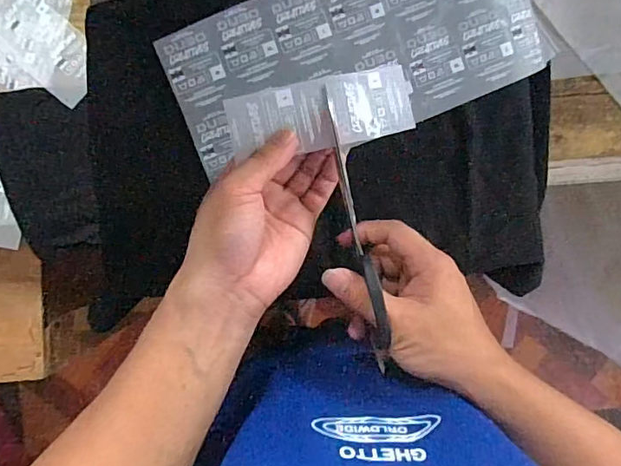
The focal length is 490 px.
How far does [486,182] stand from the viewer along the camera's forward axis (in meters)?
0.423

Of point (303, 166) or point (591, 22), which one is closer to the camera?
point (303, 166)

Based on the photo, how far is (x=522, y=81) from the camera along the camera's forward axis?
0.423 m

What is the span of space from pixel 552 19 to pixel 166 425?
0.572 m

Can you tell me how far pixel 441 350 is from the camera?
326 mm

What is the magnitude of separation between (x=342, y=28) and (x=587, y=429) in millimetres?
343

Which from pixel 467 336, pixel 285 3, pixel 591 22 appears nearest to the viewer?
pixel 467 336

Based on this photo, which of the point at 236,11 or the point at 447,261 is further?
the point at 236,11

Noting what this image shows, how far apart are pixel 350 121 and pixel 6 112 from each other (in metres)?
0.433

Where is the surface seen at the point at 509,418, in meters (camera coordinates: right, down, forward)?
(0.125, 0.114, 0.318)

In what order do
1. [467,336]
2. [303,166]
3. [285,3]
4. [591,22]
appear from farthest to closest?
[591,22] → [285,3] → [303,166] → [467,336]

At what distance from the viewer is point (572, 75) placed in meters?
0.546

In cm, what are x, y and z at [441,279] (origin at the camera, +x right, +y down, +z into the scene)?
(8.8, 2.9, 33.1)

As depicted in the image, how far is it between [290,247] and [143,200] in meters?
0.361

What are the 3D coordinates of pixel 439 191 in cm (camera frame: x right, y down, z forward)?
(11.4, -3.8, 42.6)

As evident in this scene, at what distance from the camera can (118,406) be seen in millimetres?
306

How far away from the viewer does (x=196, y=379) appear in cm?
31.5

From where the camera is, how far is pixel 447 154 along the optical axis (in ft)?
1.384

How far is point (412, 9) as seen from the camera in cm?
40.4

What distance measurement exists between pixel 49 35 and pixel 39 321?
0.366 meters

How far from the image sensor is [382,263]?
0.373 m

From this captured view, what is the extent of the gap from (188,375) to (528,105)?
0.358 m

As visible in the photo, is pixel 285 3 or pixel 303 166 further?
pixel 285 3
